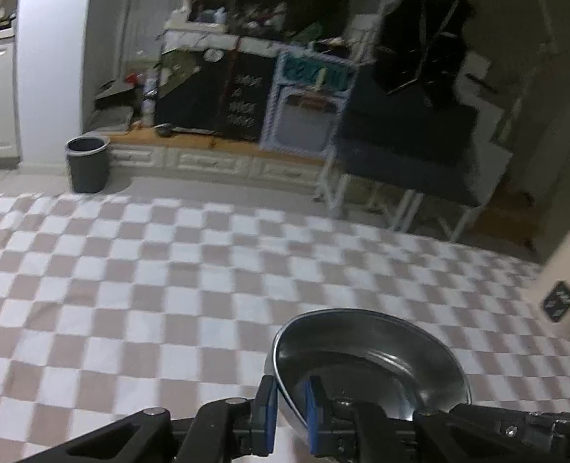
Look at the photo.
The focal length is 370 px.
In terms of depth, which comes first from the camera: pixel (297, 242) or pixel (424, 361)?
pixel (424, 361)
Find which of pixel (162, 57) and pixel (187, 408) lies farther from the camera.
pixel (162, 57)
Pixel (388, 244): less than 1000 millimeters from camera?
yep
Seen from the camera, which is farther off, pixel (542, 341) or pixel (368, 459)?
pixel (542, 341)
